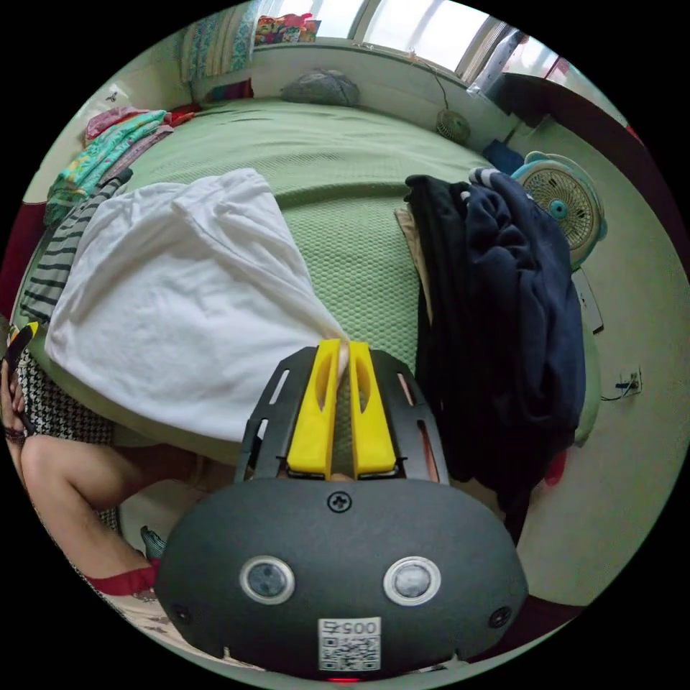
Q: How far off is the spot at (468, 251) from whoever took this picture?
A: 11.8 cm from the camera.
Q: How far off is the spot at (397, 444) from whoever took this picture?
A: 6.5 cm from the camera.
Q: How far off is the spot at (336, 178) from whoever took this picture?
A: 25.4 cm from the camera.
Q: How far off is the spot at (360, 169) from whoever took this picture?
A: 27.5 cm from the camera.
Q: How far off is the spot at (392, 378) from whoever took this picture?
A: 9.0 cm from the camera.
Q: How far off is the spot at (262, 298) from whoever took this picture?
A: 16.4 cm from the camera.
